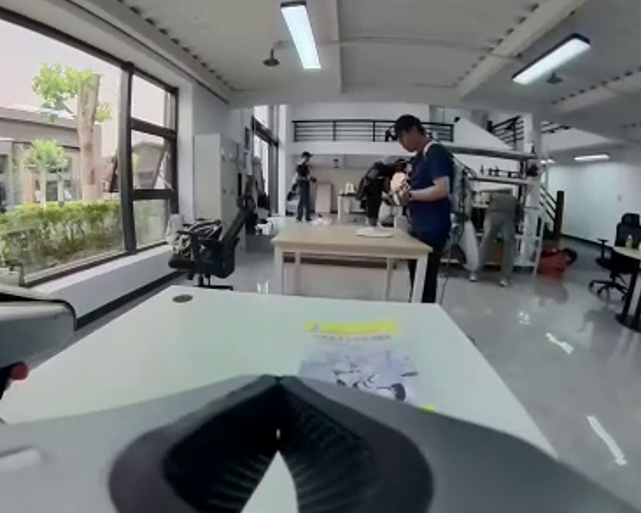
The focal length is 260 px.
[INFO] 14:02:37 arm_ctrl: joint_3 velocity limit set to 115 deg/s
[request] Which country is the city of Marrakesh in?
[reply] Morocco
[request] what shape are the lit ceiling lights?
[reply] Long, thin rectangles
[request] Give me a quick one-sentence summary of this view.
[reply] A gripper camera looks across a white table with a printed booklet on it, in a bright workshop where a man in a dark cap stands at another table and other people are further back.
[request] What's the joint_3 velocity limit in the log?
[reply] 115 deg/s
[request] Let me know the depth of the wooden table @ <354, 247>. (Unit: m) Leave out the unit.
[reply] 1.62
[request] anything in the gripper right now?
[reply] No, it's empty
